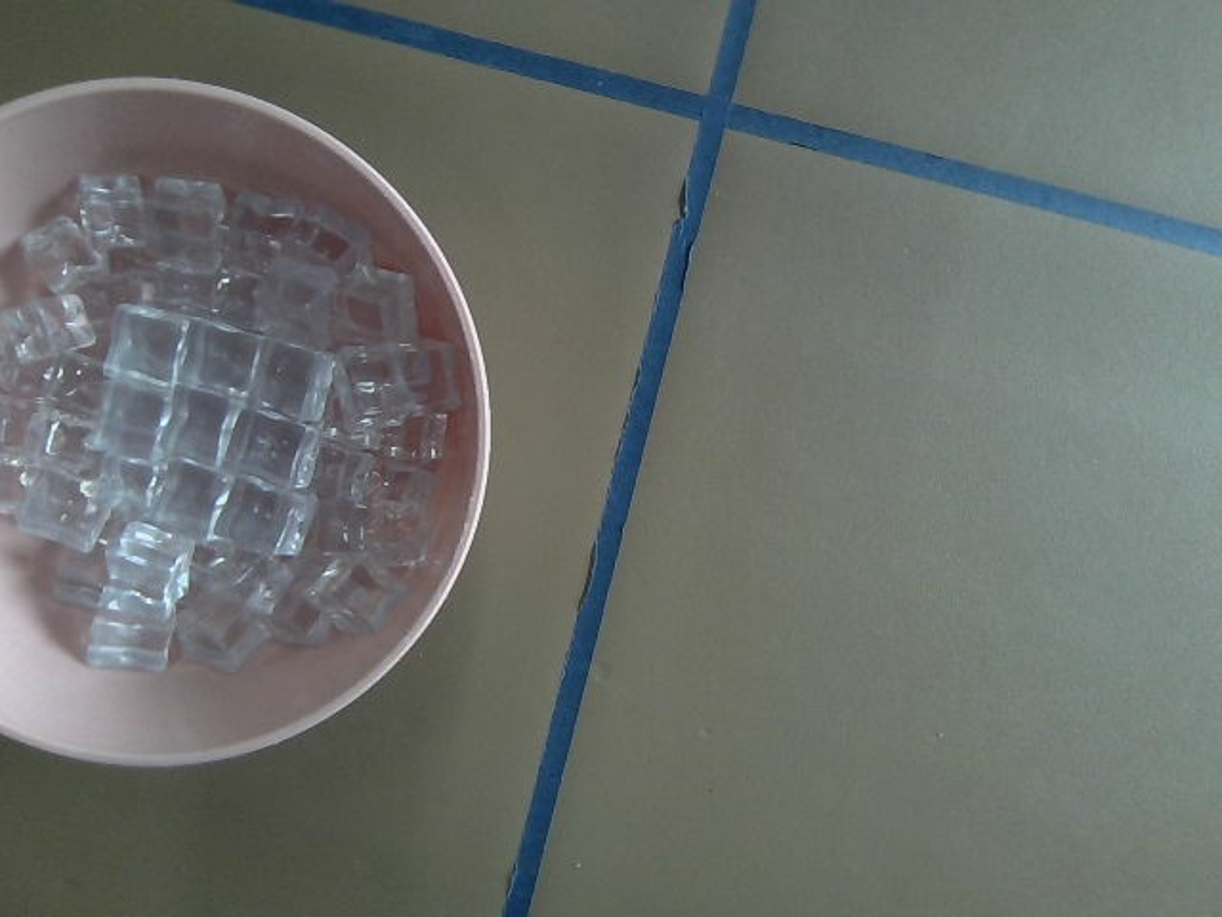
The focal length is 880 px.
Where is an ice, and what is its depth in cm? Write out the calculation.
Location: (58, 253)
Opposite edges: (42, 226), (77, 281)
Span in pixels = √((77 - 42)² + (281 - 226)²) = 65 px
Actual span ≈ 2.1 cm
Distance = focal length × actual span / span in pixels = 880 × 2.1 / 65 = 28.4 cm
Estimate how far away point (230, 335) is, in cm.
29.7
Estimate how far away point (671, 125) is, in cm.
34.9
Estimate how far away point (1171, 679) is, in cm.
36.1
